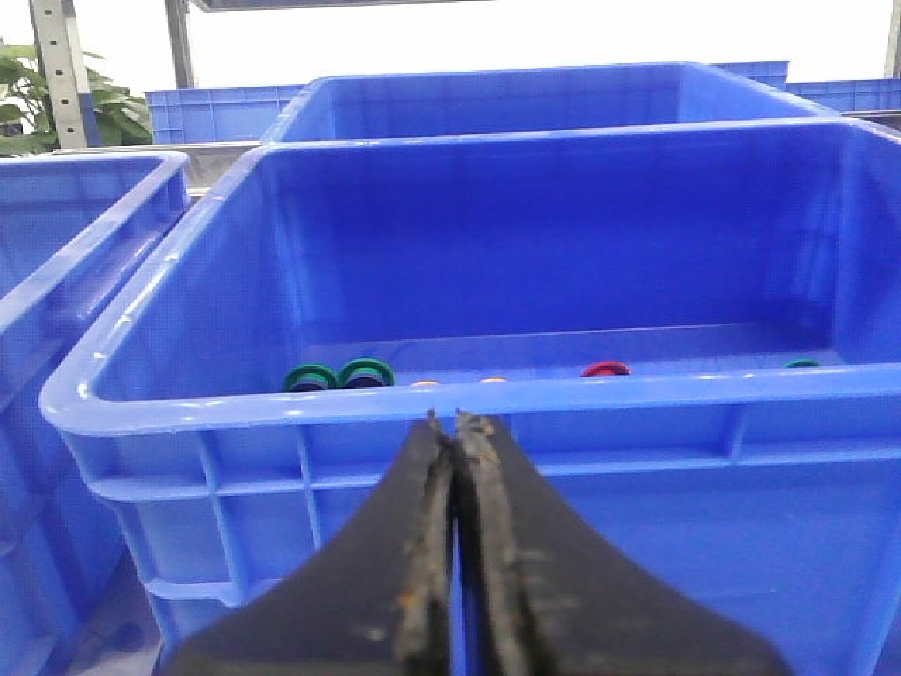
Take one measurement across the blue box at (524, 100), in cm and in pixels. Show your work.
Physical size: about 43.1 cm
Opposite edges: (285, 111), (771, 90)
Apparent size = sqrt((771 - 285)^2 + (111 - 90)^2) = 486 px
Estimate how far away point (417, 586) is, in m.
0.070
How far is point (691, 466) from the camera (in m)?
0.220
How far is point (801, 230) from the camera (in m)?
0.518
